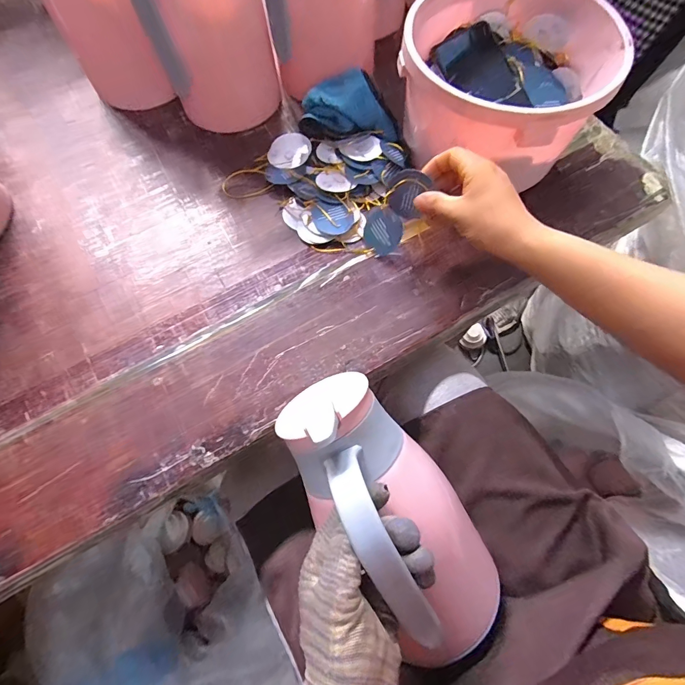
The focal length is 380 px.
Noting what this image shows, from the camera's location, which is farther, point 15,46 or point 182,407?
point 15,46

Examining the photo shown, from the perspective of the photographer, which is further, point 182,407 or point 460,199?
point 182,407

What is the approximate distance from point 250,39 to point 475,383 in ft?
1.590

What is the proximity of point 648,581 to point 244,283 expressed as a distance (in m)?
0.561

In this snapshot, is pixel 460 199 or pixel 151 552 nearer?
pixel 460 199

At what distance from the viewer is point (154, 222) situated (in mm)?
477

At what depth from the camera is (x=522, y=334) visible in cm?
115.6

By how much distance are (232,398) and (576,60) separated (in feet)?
1.798

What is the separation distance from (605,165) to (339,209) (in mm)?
347

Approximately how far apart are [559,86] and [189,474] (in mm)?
603

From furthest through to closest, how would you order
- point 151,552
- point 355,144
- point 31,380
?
point 151,552, point 355,144, point 31,380

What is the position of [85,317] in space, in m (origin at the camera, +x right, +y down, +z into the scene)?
(-0.291, -0.028, 0.434)

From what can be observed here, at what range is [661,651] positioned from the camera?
23.1 cm

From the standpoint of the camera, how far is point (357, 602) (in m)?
0.240

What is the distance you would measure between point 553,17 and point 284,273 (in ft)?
1.359

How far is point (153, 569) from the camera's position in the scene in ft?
2.338

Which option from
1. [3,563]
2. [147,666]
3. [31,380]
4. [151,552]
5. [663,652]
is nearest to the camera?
[663,652]

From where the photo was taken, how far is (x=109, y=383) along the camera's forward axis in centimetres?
40.6

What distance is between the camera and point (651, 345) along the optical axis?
0.300 m

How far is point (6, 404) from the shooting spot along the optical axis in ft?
1.311

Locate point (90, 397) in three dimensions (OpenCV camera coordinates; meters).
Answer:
(-0.264, 0.058, 0.401)

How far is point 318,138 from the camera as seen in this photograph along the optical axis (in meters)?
0.512

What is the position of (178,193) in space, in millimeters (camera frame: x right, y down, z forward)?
(-209, -190, 489)
